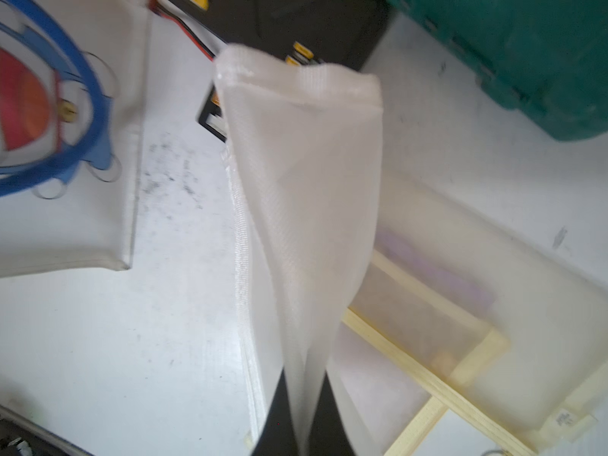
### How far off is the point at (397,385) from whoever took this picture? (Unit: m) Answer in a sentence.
From where the picture was taken, the point at (397,385) is about 0.224 m away.

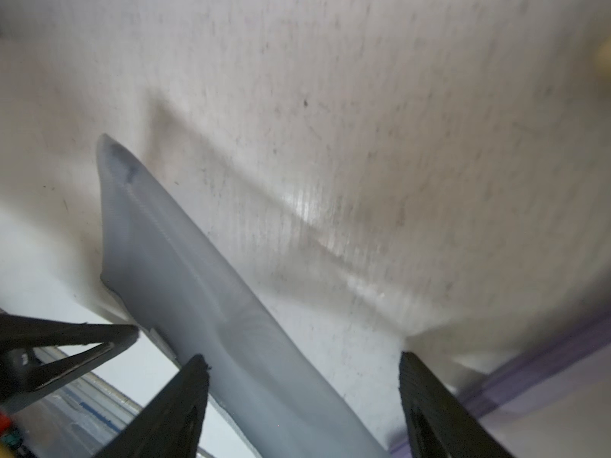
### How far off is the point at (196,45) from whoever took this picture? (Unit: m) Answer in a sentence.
From where the picture was taken, the point at (196,45) is about 0.084 m away.

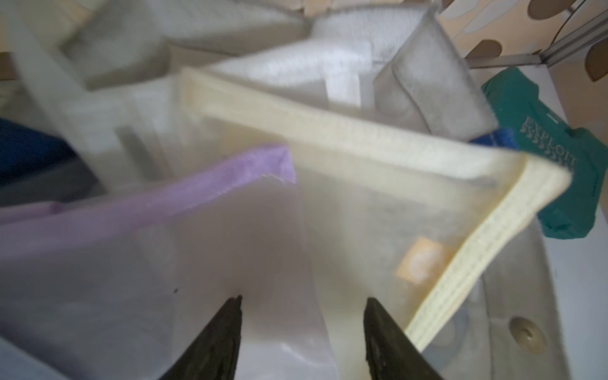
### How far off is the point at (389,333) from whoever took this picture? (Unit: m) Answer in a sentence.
From where the picture was taken, the point at (389,333) is about 0.072 m away.

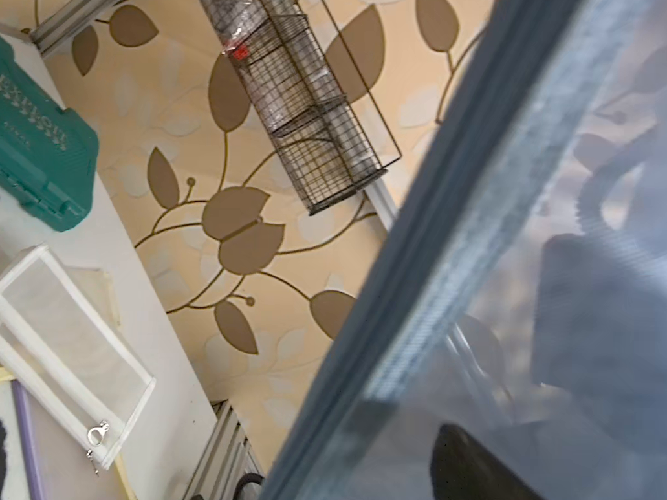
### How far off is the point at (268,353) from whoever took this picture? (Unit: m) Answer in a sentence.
From where the picture was taken, the point at (268,353) is about 0.796 m away.

